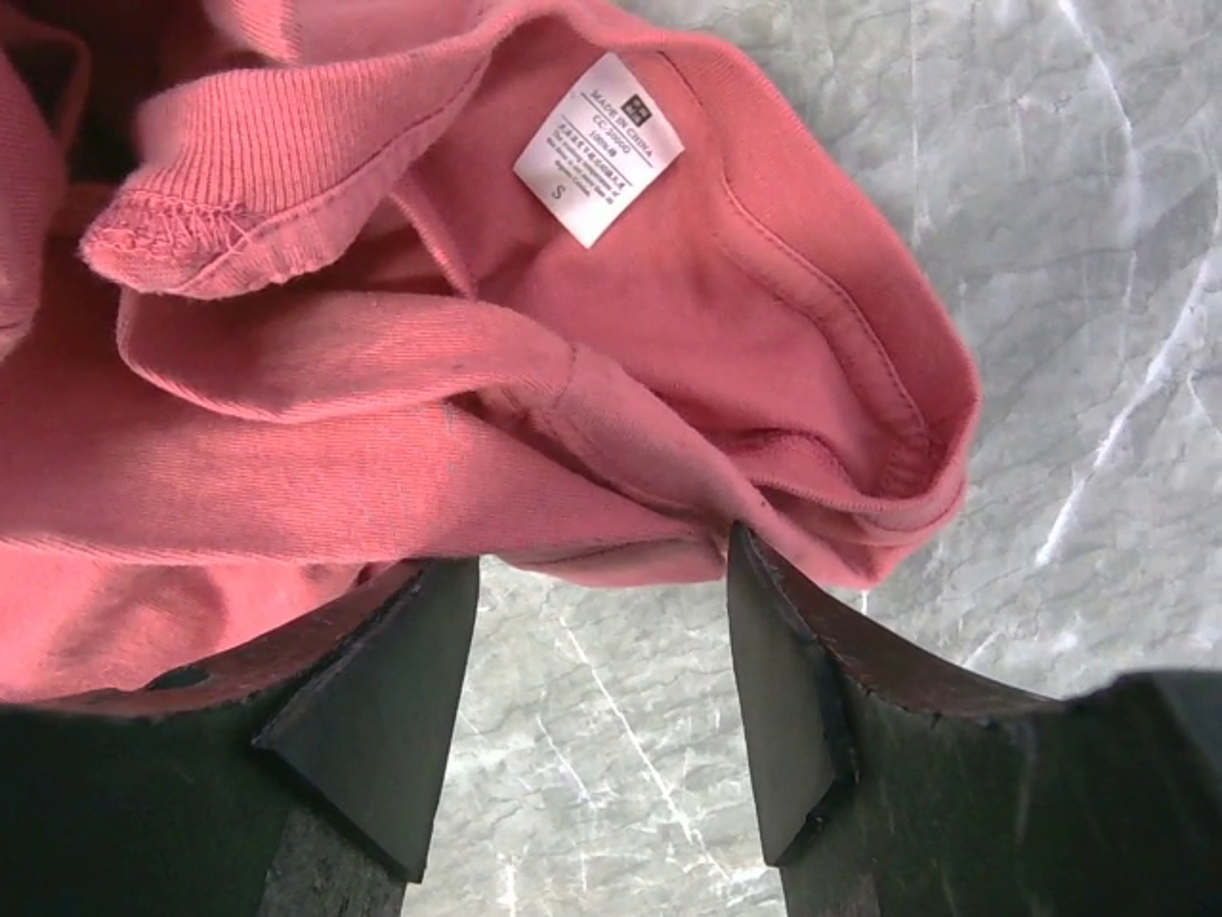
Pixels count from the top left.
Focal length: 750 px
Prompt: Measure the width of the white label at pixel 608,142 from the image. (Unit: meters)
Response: The white label at pixel 608,142 has a width of 0.032 meters.

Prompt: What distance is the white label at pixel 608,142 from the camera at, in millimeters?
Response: The camera is separated from the white label at pixel 608,142 by 158 millimeters.

